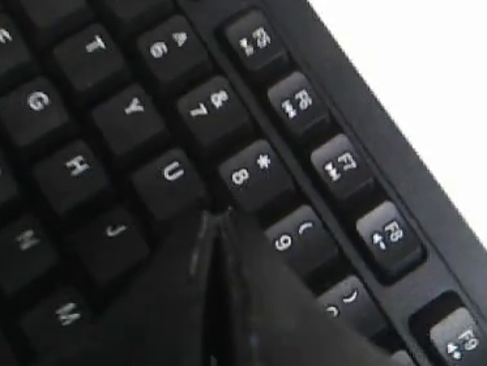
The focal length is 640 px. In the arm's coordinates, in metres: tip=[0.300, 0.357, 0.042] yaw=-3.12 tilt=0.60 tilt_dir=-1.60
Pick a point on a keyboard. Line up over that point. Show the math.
Keyboard: at (55, 50)
Going straight down, the gripper lands at: (205, 287)
Gap right in the picture ≈ -0.039 m
Gap up in the picture ≈ 0.056 m
Picture right, in the arm's axes = (cos(yaw), sin(yaw)) = (cos(-3.12), sin(-3.12)) = (-1.000, -0.022)
Picture up, in the arm's axes = (-sin(yaw), cos(yaw)) = (0.022, -1.000)
Move = gap right × picture right + gap up × picture up = -0.039 × (-1.000, -0.022) + 0.056 × (0.022, -1.000) = (0.040, -0.055) m
Target = tip + move = (0.300, 0.357) + (0.040, -0.055) = (0.340, 0.302) m
Distance to move = √(0.040² + (-0.055)²) = 0.068 m
Lined up already (within 0.02 m)? 0.068 ≥ 0.02, so no
